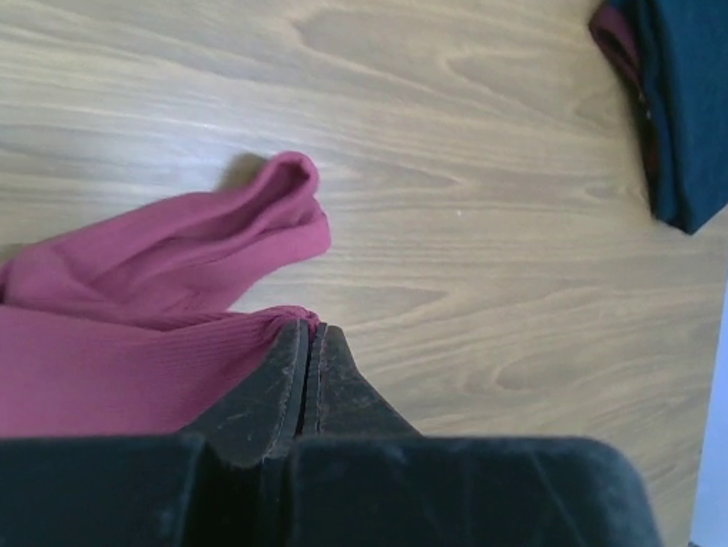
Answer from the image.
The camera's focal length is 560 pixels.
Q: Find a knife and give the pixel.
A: not in the image
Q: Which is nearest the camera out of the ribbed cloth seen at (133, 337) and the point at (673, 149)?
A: ribbed cloth seen at (133, 337)
